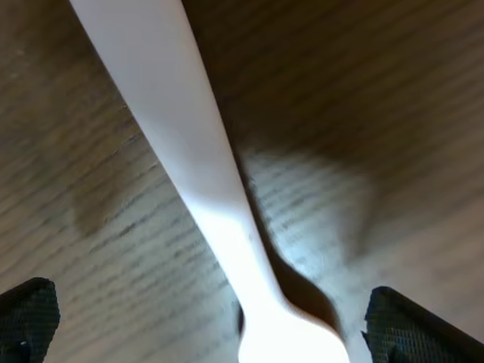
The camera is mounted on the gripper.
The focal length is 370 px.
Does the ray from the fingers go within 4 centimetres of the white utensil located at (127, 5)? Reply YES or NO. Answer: NO.
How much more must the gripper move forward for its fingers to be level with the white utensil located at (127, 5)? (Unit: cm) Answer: 1.8 centimetres more.
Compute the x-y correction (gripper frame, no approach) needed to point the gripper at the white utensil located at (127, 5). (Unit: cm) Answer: Move the gripper 1.8 centimetres to the left and 7.2 centimetres up.
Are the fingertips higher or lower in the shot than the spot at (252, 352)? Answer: In the shot, the fingertips appear higher than the spot at (252, 352).
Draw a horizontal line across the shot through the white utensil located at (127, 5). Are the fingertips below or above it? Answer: In the shot, the fingertips are below the white utensil located at (127, 5).
